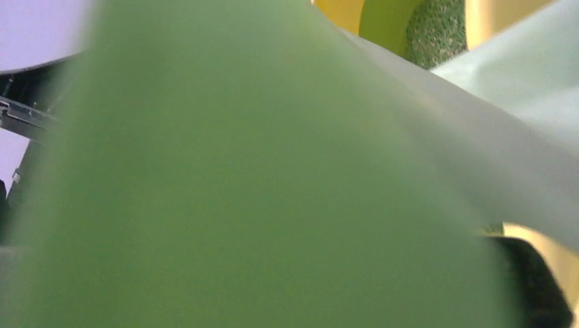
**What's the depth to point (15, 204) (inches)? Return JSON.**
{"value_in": 9.7}

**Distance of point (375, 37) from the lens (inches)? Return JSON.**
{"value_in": 15.4}

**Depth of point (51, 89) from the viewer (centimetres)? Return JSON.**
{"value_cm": 22.1}

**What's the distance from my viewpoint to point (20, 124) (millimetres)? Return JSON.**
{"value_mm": 221}

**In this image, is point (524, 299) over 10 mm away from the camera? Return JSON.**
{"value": true}

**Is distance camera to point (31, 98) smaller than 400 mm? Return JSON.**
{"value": true}

